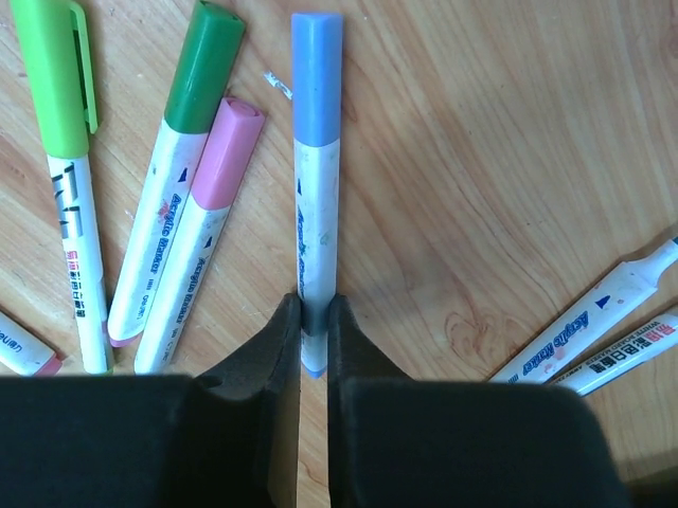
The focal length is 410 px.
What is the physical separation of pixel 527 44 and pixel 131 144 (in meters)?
0.111

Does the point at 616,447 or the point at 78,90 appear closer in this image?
the point at 78,90

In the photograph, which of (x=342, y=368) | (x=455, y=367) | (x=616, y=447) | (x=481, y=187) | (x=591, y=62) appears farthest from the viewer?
(x=616, y=447)

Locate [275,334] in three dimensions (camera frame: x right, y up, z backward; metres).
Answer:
(-0.015, -0.021, -0.103)

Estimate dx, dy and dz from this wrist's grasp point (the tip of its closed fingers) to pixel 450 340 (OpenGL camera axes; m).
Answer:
(0.051, -0.015, -0.010)

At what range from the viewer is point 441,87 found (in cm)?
10.8

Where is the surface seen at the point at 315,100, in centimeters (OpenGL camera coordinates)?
(-0.5, 3.7, -10.1)

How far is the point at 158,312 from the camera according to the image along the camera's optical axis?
0.144m

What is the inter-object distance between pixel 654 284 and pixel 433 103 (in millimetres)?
91

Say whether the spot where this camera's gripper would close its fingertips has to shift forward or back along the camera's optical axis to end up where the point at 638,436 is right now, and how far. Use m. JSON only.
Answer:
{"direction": "forward", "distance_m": 0.040}

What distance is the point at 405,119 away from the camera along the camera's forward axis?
0.372ft

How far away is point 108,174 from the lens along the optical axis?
0.415ft

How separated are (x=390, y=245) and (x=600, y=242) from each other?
0.223 feet

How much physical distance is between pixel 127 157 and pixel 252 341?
0.070m

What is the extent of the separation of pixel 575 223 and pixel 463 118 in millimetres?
52

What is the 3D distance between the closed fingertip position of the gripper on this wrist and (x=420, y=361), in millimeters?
51

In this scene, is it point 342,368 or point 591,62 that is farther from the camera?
point 591,62

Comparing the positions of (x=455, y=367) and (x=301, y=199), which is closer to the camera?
(x=301, y=199)

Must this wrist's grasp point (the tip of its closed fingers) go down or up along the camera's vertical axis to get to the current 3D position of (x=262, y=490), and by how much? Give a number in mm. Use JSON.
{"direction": "down", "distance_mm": 18}

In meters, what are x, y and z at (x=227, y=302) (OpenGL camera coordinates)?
(-0.040, -0.019, -0.154)

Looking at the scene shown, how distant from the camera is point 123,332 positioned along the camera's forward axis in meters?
0.148

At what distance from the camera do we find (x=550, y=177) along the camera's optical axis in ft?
0.397

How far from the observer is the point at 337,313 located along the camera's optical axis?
122 millimetres

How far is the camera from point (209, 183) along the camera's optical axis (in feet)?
0.383

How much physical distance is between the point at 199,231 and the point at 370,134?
0.058 m

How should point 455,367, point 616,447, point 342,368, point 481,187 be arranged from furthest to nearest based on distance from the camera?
1. point 616,447
2. point 455,367
3. point 481,187
4. point 342,368

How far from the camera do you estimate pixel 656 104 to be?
108mm
